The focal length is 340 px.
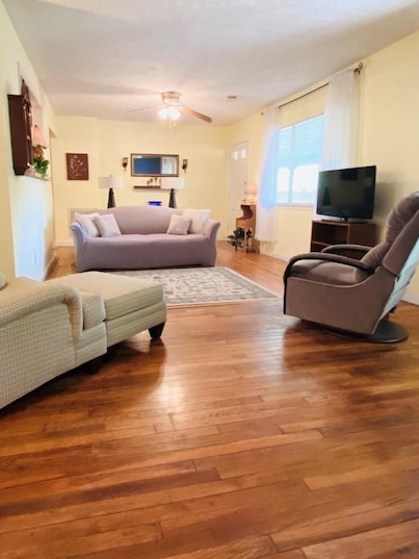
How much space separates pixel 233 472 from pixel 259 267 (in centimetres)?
383

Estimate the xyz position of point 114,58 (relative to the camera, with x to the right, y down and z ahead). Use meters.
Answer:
(-1.06, -2.46, 3.42)

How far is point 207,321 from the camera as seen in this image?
287 centimetres

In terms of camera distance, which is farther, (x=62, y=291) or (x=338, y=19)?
(x=338, y=19)

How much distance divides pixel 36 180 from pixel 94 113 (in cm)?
277

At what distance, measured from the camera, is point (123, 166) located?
6.64 m

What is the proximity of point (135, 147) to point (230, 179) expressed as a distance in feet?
7.14

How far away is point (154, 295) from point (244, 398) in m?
0.88

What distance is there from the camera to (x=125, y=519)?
3.82 ft

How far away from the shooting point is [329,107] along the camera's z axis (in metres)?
4.22

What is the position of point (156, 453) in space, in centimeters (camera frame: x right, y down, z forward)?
(-24, 71, 146)

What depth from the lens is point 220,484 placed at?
1.34m

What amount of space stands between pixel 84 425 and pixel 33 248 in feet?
8.41

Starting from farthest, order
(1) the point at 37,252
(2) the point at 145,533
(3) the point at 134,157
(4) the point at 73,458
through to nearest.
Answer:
1. (3) the point at 134,157
2. (1) the point at 37,252
3. (4) the point at 73,458
4. (2) the point at 145,533

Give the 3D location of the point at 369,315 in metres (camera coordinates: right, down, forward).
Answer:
(1.09, 0.23, 2.54)

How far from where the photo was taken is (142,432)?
61.6 inches

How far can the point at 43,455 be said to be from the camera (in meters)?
1.39

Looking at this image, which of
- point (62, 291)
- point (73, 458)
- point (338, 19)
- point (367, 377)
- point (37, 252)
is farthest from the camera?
point (37, 252)

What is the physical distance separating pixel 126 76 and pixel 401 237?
3.66m

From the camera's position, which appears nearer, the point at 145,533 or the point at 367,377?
the point at 145,533

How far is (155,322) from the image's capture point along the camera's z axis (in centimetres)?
237

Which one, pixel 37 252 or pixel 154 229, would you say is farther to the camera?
pixel 154 229

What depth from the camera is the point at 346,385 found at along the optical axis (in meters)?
2.07
